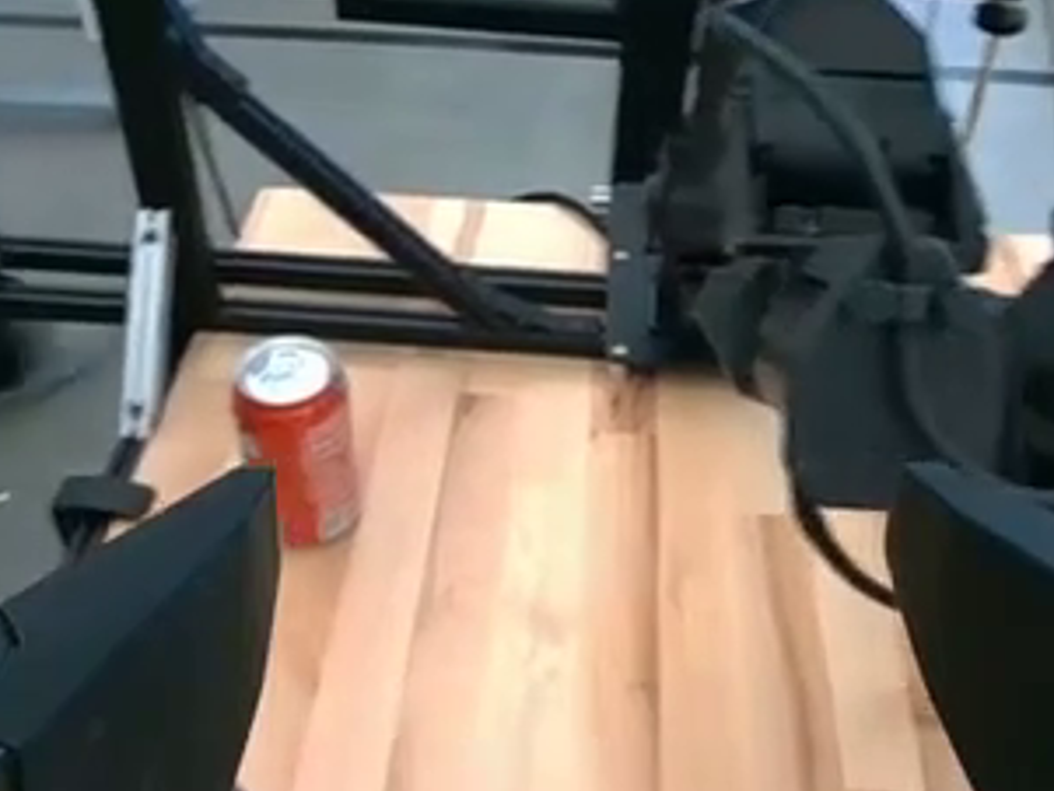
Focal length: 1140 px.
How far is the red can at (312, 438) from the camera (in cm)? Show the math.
Actual size: about 6.0 cm
Edge pixels: (245, 447), (352, 434)
Apparent size = sqrt((352 - 245)^2 + (447 - 434)^2) = 108 px
Depth = focal length * actual size / apparent size = 1140 * 6.0 / 108 = 63.3 cm
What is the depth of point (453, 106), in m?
2.69
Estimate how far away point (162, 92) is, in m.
0.71
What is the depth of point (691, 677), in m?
0.62
